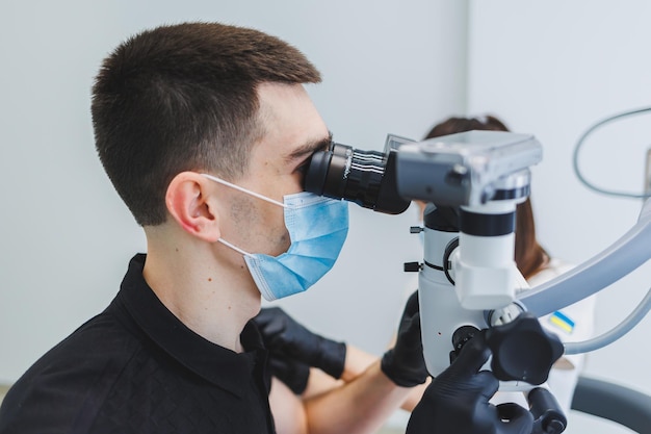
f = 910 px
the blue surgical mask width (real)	156 millimeters
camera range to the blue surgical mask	908 millimeters
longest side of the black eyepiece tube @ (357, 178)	101 millimeters
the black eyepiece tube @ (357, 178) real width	49 millimeters
